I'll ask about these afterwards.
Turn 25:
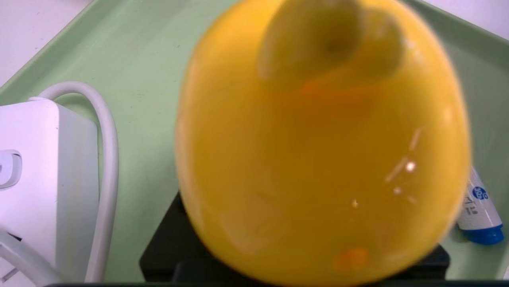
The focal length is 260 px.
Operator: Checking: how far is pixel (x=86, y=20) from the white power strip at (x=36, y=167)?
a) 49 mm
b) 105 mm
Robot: b
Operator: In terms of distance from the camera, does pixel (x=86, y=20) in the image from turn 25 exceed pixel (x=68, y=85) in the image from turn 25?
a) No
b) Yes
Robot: b
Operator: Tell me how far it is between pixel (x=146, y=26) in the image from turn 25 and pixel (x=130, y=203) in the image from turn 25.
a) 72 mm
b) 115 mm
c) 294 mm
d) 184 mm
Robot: b
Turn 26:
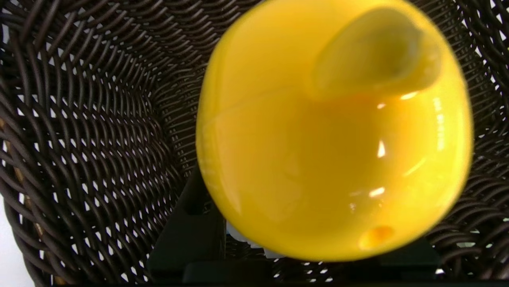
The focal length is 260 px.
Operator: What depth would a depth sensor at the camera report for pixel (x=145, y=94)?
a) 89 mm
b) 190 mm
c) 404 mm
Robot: b
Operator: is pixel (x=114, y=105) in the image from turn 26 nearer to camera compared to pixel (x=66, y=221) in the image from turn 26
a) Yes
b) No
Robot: b
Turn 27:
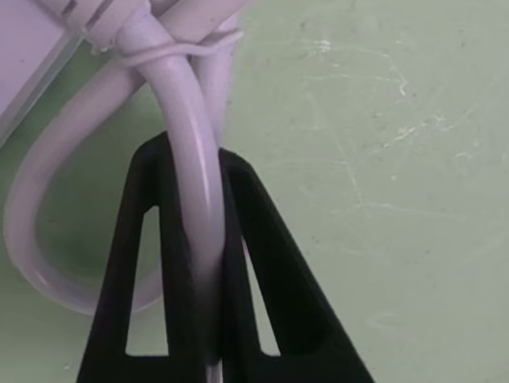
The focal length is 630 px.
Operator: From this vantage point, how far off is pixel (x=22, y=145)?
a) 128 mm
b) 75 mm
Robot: a
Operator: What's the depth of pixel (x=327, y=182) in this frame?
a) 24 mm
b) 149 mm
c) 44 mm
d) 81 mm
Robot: b
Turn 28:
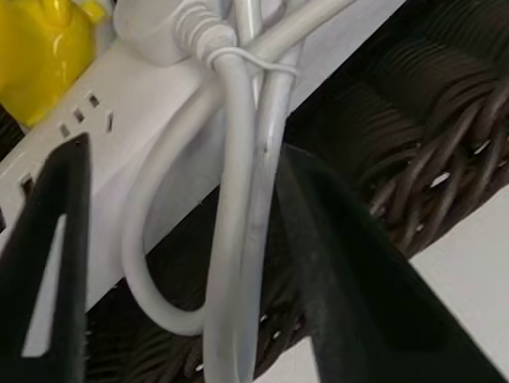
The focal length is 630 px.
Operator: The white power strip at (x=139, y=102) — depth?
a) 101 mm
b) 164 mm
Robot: b
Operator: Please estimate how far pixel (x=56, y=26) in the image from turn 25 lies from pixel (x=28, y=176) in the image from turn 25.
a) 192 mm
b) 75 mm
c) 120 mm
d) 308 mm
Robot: c
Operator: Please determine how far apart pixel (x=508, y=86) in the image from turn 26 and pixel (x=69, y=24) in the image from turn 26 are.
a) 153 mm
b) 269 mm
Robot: b
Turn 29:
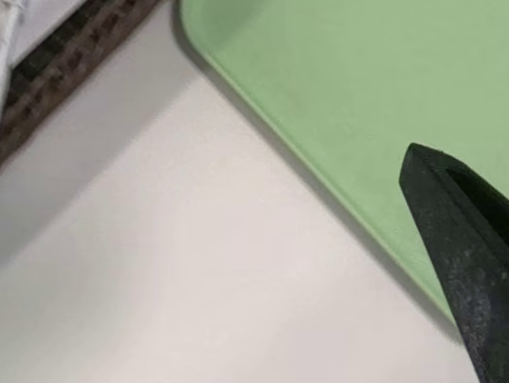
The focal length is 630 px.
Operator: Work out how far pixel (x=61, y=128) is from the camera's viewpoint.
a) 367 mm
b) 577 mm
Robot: a
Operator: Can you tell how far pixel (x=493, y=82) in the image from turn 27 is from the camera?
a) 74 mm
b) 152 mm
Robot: b
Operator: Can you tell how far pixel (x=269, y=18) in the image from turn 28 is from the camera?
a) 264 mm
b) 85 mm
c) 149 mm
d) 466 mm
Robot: c
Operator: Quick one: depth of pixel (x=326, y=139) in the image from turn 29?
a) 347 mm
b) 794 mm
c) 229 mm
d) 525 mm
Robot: a
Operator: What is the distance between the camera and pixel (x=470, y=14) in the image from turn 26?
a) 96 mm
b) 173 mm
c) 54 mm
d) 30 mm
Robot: b
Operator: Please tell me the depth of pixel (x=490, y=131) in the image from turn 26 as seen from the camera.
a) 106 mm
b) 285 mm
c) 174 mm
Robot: c
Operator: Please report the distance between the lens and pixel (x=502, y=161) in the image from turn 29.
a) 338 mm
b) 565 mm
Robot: a
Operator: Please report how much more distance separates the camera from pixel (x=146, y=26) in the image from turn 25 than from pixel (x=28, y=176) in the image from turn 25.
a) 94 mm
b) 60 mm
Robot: b
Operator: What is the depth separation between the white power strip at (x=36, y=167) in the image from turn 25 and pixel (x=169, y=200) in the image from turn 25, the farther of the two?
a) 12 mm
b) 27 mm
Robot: b
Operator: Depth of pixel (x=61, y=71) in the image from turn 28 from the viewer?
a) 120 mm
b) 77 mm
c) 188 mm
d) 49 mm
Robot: c
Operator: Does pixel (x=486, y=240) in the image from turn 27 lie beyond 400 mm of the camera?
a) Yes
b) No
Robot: b
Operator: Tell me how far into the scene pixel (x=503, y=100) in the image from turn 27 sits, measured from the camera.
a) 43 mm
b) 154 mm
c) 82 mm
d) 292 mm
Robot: b
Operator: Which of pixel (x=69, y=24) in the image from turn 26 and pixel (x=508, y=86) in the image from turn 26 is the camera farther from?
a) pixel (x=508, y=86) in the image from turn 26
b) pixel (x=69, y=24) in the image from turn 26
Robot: a
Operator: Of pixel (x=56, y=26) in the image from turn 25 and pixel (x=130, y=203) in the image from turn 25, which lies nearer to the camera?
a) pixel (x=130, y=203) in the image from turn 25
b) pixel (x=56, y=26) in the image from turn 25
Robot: a
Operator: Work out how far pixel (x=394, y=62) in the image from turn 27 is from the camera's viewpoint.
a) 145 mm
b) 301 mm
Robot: a
